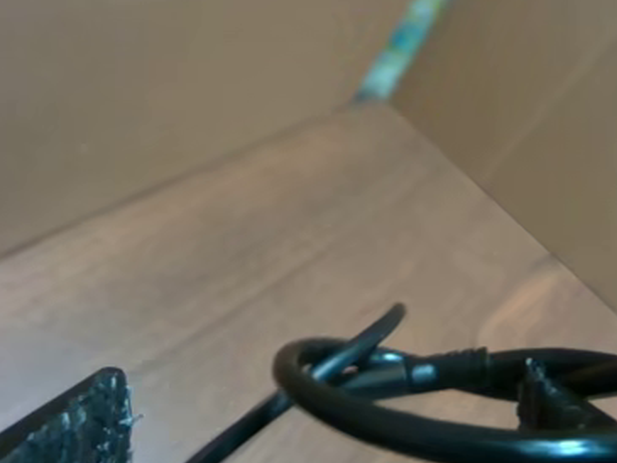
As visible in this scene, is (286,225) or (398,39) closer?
(286,225)

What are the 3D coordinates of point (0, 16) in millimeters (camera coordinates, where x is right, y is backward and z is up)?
(-190, -341, 134)

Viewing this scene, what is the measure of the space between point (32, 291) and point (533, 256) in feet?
2.173

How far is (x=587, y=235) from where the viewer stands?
2.563ft

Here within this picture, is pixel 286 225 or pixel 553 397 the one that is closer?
pixel 553 397

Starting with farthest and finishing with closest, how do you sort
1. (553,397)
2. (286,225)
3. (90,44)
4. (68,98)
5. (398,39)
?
1. (398,39)
2. (286,225)
3. (68,98)
4. (90,44)
5. (553,397)

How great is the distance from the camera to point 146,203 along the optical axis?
0.616m

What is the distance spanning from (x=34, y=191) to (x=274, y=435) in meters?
0.307

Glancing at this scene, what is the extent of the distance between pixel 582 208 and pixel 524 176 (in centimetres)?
9.3

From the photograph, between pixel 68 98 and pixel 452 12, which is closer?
pixel 68 98

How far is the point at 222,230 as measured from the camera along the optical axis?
2.078 feet

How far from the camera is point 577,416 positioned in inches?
3.06

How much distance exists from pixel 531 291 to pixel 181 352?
49.5cm

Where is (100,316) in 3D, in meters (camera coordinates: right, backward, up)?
(-0.193, -0.524, -0.079)

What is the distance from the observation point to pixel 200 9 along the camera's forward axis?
0.461 metres

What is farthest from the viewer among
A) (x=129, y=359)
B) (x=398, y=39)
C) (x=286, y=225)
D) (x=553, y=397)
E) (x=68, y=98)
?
(x=398, y=39)

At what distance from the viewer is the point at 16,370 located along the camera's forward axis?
47.1 centimetres

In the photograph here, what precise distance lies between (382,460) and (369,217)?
310 mm

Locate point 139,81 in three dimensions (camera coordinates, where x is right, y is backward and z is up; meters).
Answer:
(-0.147, -0.479, 0.131)

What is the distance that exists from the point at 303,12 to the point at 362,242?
0.287 meters

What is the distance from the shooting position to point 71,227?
0.567 metres

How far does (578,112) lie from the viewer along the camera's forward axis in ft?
2.355

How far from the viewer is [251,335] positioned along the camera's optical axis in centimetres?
56.8
